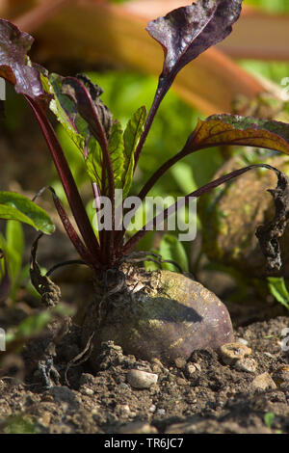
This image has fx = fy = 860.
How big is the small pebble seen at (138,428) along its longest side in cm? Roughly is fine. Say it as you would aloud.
Two centimetres.

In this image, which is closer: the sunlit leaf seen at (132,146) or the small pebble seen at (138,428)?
The small pebble.

